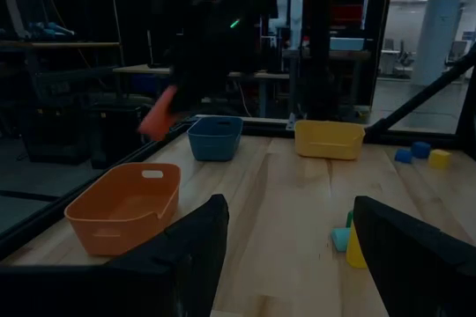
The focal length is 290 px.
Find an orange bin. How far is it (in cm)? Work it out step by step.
Location: (122, 211)
Opposite edges: (76, 235), (180, 174)
Apparent span = √((180 − 76)² + (235 − 174)²) = 121 px
Physical span ≈ 15.7 cm
Distance = focal length × physical span ÷ apparent span = 290 × 15.7 ÷ 121 = 37.6 cm
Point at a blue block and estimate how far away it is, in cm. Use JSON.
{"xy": [420, 148], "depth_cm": 63.7}
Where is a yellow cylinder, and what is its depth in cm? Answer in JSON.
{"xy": [354, 258], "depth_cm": 32.5}
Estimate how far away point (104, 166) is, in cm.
238.9
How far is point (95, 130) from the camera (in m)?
2.314
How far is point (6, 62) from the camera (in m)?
2.772
